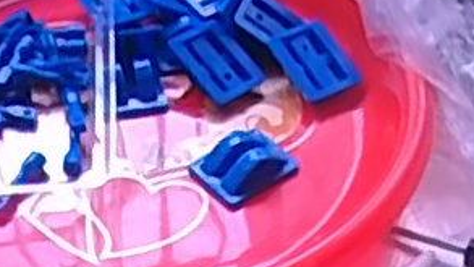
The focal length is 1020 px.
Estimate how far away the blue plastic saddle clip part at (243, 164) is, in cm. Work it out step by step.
Edge pixels: (210, 195), (276, 142)
Physical size ~ 4.0 cm
Size in the image = sqrt((276 - 210)**2 + (195 - 142)**2) = 85 px
Depth = focal length * physical size / size in the image = 1020 * 4.0 / 85 = 48.0 cm
